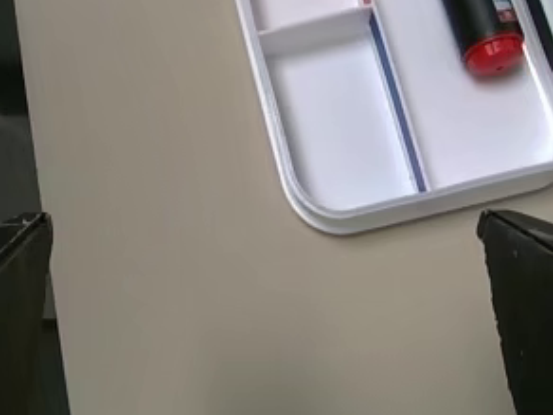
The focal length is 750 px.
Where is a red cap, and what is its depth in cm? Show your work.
Location: (495, 55)
Endpoints: (467, 65), (521, 47)
Span in the image = √((521 - 467)² + (65 - 47)²) = 57 px
Physical span ≈ 1.6 cm
Depth = focal length × physical span / span in the image = 750 × 1.6 / 57 = 21.1 cm
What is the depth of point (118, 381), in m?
0.22
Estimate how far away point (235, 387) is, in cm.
21.1
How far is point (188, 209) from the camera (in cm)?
22.7
